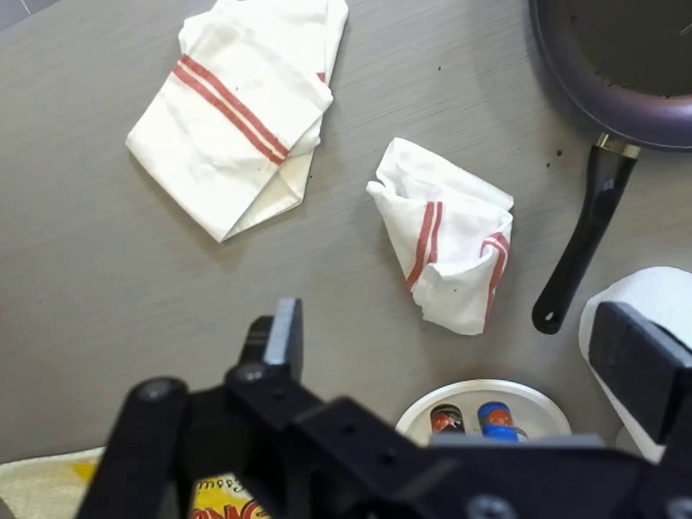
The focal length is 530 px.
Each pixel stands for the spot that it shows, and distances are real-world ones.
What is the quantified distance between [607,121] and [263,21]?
0.32m

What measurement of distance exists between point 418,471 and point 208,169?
51.8 centimetres

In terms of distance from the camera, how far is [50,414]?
2.448 feet

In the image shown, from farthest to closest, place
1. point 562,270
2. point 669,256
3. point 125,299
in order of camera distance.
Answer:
point 125,299 > point 669,256 > point 562,270

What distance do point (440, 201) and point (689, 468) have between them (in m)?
0.46

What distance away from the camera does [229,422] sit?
0.359 feet

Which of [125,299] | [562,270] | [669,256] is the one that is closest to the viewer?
[562,270]

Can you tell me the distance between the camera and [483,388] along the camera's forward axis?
643mm

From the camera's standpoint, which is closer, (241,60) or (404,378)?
(241,60)

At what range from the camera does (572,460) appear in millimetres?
94

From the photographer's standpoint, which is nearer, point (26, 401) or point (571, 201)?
point (571, 201)

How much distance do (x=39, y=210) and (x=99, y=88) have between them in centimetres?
16.9

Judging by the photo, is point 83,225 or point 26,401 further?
point 26,401

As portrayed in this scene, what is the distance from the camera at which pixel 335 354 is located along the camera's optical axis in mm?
659

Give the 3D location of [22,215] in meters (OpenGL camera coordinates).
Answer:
(-0.374, 0.050, -0.612)

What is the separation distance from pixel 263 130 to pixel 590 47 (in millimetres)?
316

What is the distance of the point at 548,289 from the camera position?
0.51m

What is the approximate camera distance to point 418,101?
52.3 centimetres

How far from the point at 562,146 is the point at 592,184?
0.07 metres

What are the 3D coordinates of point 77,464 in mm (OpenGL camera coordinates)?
(-392, -300, -773)

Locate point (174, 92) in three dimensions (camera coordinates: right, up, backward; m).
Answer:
(-0.171, 0.166, -0.527)

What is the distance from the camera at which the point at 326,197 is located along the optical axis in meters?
0.57

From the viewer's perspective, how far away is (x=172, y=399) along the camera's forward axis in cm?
10.2
